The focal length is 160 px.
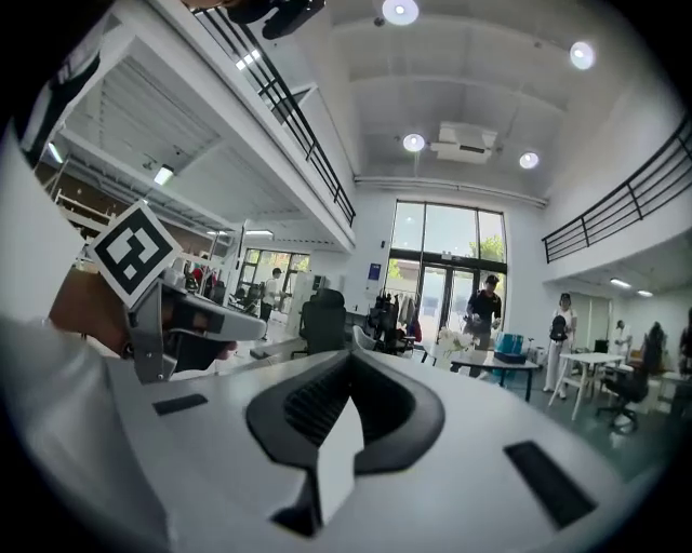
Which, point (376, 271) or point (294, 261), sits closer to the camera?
point (376, 271)

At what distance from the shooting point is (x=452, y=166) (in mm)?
3760

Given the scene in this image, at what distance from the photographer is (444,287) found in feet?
12.751

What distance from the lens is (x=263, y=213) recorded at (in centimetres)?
323.3

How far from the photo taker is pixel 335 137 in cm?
325.5

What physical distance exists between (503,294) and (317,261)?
5261 millimetres

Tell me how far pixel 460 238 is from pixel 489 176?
209.2 centimetres

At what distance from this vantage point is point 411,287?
13.428 feet

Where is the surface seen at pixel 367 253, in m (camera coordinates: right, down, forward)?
(0.439, -0.568, 4.384)

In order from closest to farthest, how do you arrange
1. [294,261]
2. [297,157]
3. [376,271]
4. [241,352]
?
[297,157] < [241,352] < [376,271] < [294,261]

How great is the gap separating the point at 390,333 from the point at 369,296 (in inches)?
66.64

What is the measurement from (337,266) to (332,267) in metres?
0.162

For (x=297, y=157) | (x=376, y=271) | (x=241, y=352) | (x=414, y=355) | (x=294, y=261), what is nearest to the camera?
(x=297, y=157)

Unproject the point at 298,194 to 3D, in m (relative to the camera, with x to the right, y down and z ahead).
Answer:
(-0.720, -1.104, 2.091)

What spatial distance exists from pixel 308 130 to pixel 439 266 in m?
4.169

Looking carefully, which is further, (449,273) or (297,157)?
(449,273)

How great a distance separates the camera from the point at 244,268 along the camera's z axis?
5673 mm

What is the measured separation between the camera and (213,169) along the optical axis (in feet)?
6.163

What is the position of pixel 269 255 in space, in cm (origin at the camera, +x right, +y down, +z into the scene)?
(-286.9, -66.8, 543.5)

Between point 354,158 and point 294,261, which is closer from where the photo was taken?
point 354,158

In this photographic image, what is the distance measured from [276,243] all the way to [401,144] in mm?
4970

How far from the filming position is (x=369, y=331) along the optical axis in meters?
3.935

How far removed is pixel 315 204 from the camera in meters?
2.484
